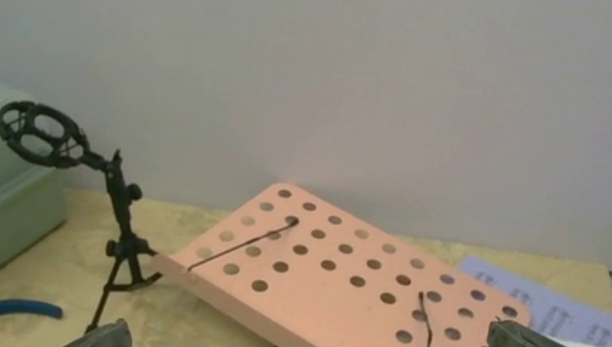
The estimated depth of the point at (104,333) from the camera is 12.9 cm.
Comparing the point at (462,245) and the point at (510,117), the smaller distance from the camera belongs to the point at (510,117).
The distance of the point at (325,36) from the point at (551,76) is about 27.7 cm.
